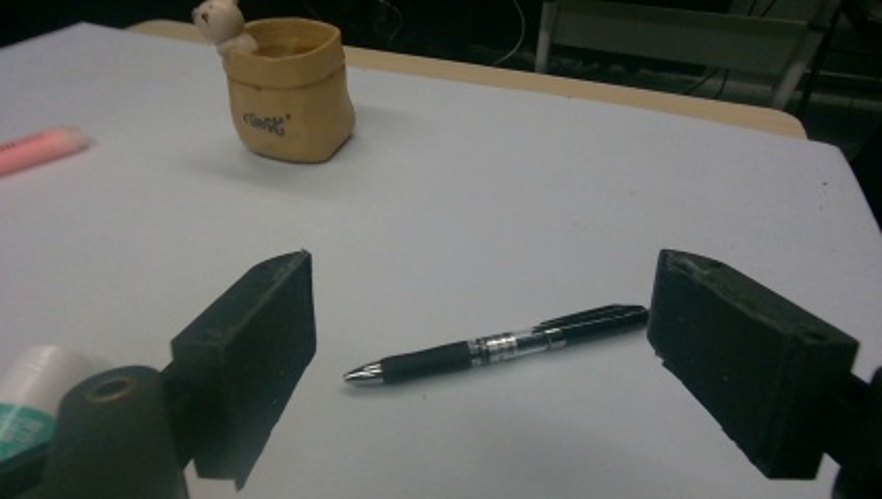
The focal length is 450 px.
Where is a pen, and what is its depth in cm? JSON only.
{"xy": [564, 331], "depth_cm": 20.1}
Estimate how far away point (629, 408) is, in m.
0.18
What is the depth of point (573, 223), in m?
0.27
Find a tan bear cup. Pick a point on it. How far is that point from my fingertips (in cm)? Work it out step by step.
Where the fingertips would meet: at (475, 274), depth: about 11.2 cm
Tan bear cup: at (292, 109), depth: about 29.0 cm
Ahead = object depth - fingertip depth = 29.0 - 11.2 = 17.8 cm
Right of the fingertips: about -10.4 cm
Down from the fingertips: about -9.6 cm
Distance = sqrt(ahead^2 + right^2 + down^2) = sqrt(17.8^2 + (-10.4)^2 + (-9.6)^2) = 22.7 cm
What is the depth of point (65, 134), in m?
0.34
